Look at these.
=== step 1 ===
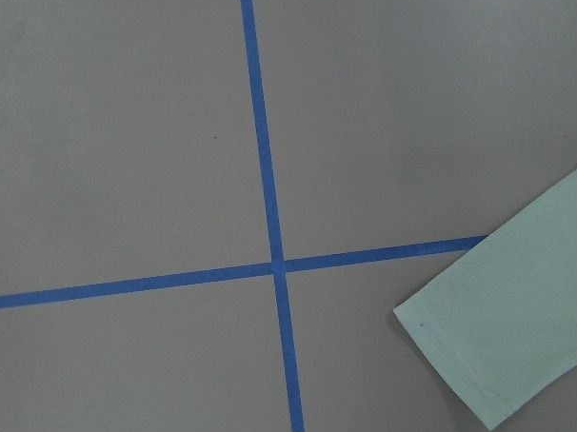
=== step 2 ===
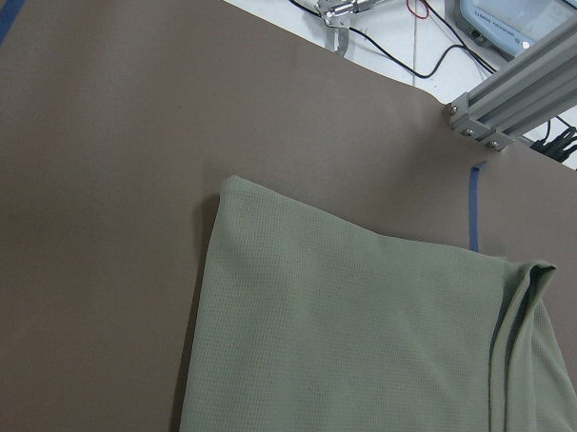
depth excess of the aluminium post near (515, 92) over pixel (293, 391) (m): 0.098
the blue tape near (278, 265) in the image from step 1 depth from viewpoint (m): 0.362
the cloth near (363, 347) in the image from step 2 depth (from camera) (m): 0.315
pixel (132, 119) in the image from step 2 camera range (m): 0.301
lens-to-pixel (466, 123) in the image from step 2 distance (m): 0.424
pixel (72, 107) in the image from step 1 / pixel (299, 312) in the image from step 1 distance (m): 0.253
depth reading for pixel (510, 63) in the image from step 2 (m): 0.381
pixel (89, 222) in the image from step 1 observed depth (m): 0.360
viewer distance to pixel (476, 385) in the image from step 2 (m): 0.347
